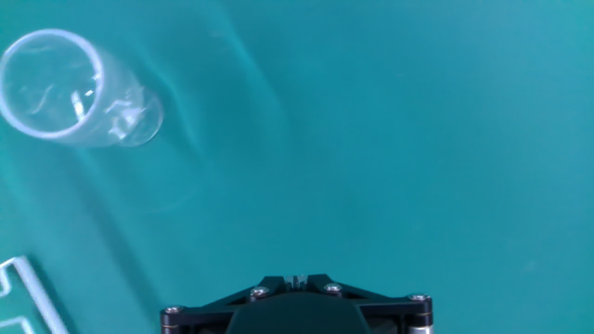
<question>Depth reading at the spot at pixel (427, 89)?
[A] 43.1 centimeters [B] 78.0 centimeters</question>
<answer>A</answer>
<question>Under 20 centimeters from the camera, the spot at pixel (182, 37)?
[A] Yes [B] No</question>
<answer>B</answer>
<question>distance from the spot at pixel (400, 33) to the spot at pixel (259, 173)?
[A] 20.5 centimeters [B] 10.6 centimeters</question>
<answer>A</answer>
